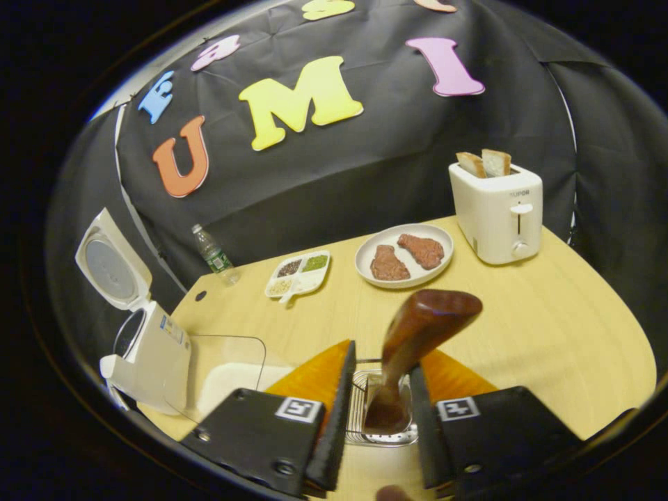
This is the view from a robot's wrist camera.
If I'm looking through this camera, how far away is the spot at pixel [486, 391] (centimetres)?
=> 6
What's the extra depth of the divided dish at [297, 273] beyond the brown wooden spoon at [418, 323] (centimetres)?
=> 46
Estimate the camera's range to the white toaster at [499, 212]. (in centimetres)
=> 25
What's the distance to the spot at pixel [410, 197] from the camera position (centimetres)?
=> 61
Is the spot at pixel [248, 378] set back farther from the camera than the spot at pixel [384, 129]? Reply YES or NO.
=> NO.
